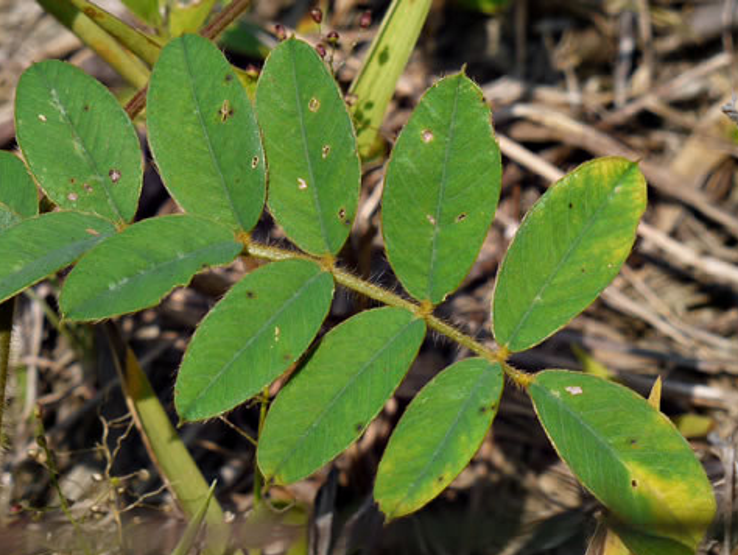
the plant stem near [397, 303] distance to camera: 6 inches.
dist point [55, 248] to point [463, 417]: 2 inches.
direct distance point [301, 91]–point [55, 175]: 1 inch.
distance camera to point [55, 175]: 6 inches.
